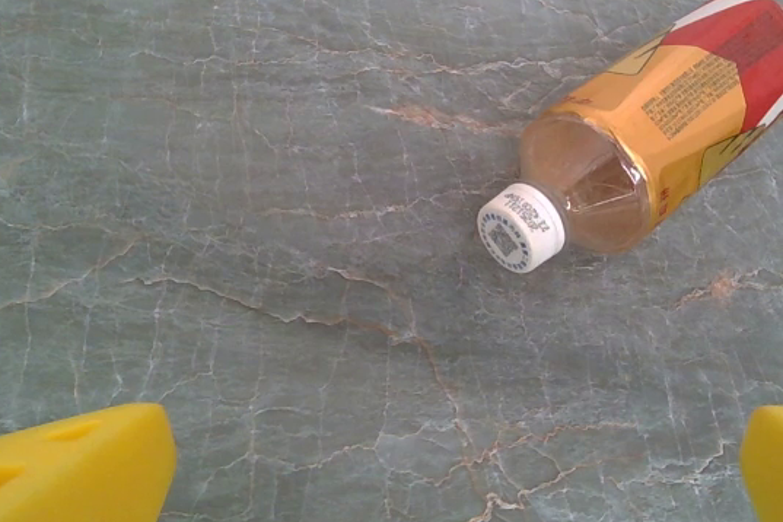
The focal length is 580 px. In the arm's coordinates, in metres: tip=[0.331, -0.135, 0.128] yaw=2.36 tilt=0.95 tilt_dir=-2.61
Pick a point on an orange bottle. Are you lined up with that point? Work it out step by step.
Orange bottle: pixel (613, 155)
Where the gripper would land, going straight down: (344, 469)
Error right in the picture ≈ 0.079 m
Error up in the picture ≈ 0.104 m
Picture right, in the arm's axes = (cos(yaw), sin(yaw)) = (cos(2.36), sin(2.36)) = (-0.710, 0.704)
Picture up, in the arm's axes = (-sin(yaw), cos(yaw)) = (-0.704, -0.710)
Move = error right × picture right + error up × picture up = 0.079 × (-0.710, 0.704) + 0.104 × (-0.704, -0.710) = (-0.129, -0.018) m
Target = tip + move = (0.331, -0.135) + (-0.129, -0.018) = (0.202, -0.153) m
Distance to move = √((-0.129)² + (-0.018)²) = 0.130 m
Lined up (within 0.02 m)? 0.130 ≥ 0.02, so no
